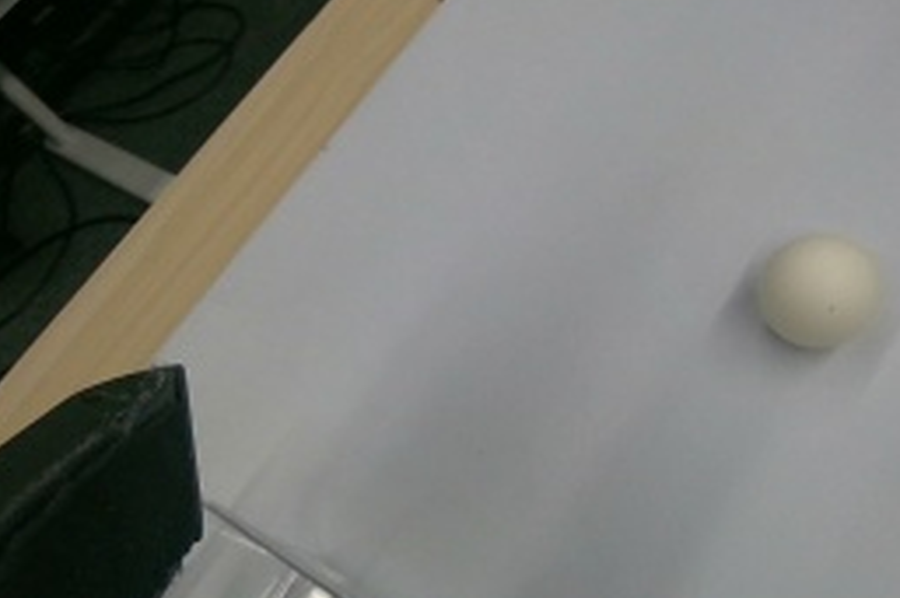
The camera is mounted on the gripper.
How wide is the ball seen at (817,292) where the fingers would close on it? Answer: 4.1 centimetres.
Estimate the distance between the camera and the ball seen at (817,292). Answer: 24.6 centimetres.
